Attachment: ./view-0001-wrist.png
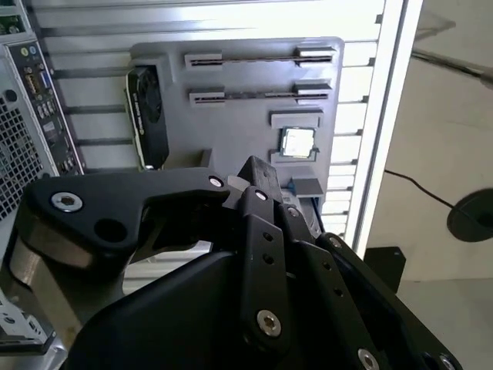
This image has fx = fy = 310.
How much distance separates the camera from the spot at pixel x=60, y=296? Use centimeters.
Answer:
6.4 centimeters
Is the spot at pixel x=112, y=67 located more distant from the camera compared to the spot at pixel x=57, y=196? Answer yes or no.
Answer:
yes
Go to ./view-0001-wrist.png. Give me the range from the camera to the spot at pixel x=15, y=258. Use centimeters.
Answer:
7.0 centimeters
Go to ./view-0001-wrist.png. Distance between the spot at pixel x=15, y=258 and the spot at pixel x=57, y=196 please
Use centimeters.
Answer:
1.8 centimeters
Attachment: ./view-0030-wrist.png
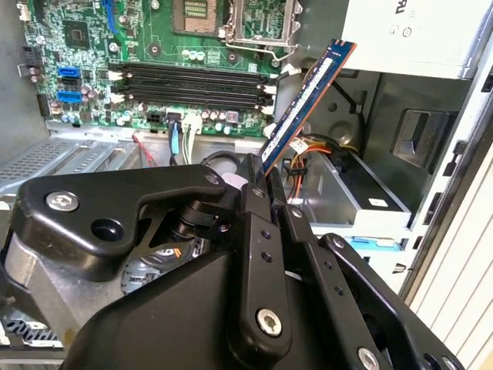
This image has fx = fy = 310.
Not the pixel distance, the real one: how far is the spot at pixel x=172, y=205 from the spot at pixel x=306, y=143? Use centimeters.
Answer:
23.7 centimeters
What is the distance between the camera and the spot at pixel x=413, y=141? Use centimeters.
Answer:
20.1 centimeters
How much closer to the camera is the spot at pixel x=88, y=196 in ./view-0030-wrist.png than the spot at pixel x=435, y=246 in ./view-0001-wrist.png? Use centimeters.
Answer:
142.7 centimeters
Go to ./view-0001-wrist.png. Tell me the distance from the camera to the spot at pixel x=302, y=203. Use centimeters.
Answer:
35.7 centimeters
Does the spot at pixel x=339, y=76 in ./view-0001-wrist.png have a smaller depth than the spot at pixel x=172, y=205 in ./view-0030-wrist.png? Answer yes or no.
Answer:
no
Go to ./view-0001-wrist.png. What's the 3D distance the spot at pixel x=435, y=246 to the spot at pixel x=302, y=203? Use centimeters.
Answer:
147.5 centimeters
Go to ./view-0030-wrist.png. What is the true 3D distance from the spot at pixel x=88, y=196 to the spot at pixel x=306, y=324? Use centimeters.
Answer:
6.3 centimeters
